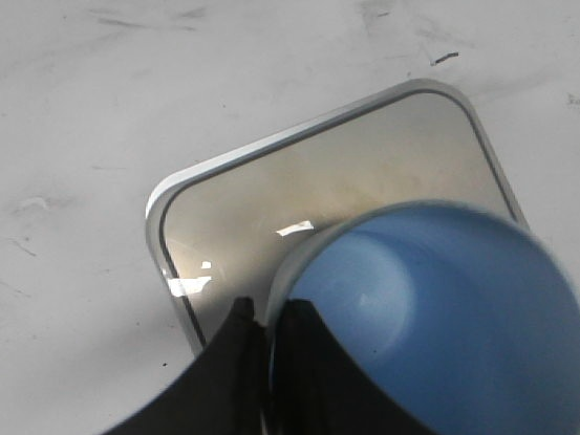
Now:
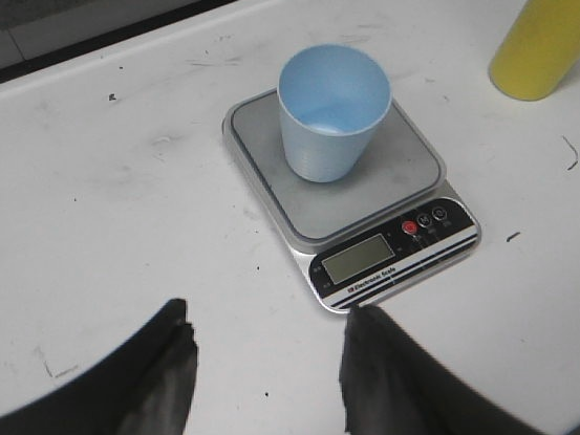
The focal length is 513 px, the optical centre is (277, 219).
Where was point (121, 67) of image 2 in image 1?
out of view
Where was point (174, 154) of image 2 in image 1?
[55, 240]
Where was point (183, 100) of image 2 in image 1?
[78, 110]
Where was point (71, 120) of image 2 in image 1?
out of view
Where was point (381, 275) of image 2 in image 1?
out of view
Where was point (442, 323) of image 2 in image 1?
out of view
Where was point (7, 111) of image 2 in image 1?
out of view
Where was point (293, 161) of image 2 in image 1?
hidden
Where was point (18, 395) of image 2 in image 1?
out of view
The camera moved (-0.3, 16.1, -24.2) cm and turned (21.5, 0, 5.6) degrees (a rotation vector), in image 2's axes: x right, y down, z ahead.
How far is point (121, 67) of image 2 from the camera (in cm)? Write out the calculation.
Match in image 1: out of view, so can't triangulate
Depth by eye ≈ 49.5 cm
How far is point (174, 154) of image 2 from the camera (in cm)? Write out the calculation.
Match in image 1: (55, 240)
Lens distortion: small
Without the rotation = (55, 240) rotated by (-21.5, 0, -5.6) degrees = (46, 471)
Parallax in y = 471 - 154 = 317 px
Pixels from centre = 471 - 219 = 252 px
Depth = (focal length × move down - pixels from centre × move ahead) / parallax = (513 × 16.1 - 252 × (-24.2)) / 317 = (8259.3 - (-6098.4)) / 317 = 14357.7 / 317 = 45.3 cm
